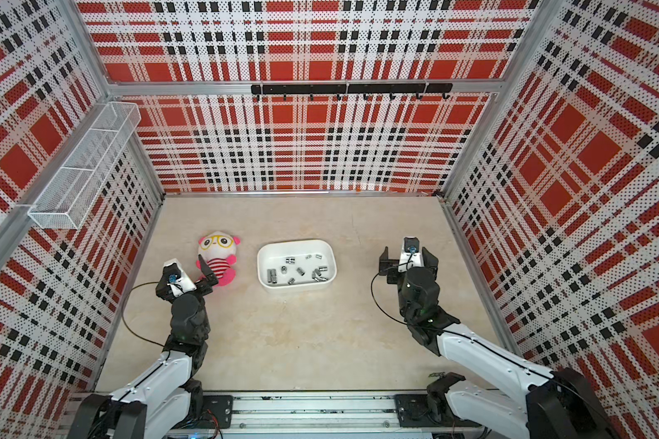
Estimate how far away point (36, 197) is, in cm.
64.0
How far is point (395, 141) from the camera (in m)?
1.11
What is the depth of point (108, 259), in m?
0.94
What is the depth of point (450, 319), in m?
0.63
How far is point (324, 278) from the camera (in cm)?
98.3
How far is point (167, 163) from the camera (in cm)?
116.7
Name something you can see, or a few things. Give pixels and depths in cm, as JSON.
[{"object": "white plastic storage box", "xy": [282, 263], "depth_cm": 102.8}, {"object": "white wire mesh basket", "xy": [66, 203], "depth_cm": 69.5}]
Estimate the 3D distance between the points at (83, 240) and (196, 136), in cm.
49.1
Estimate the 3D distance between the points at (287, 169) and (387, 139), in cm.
39.2
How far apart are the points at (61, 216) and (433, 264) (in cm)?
84.5
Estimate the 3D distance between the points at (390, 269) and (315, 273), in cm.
29.9
